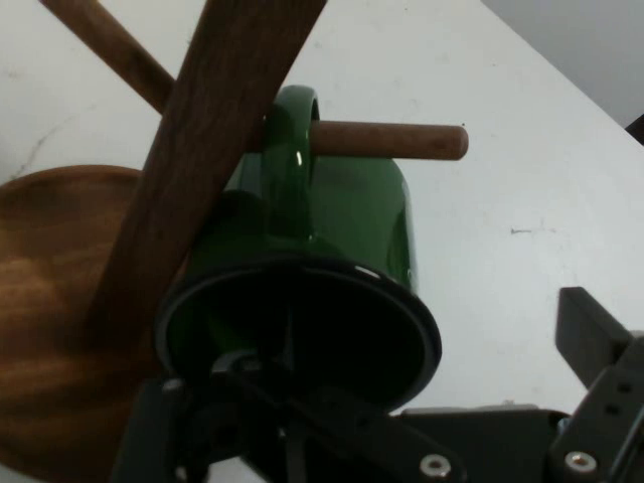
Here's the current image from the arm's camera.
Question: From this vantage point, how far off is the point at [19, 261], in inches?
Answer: ~10.1in

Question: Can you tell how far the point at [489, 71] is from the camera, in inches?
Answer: ~21.8in

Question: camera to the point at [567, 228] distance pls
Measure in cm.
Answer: ~48.4cm

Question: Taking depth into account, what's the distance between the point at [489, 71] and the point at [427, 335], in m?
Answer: ~0.429m

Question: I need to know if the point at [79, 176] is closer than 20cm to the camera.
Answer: nope

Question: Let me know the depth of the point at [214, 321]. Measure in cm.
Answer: ~20.6cm

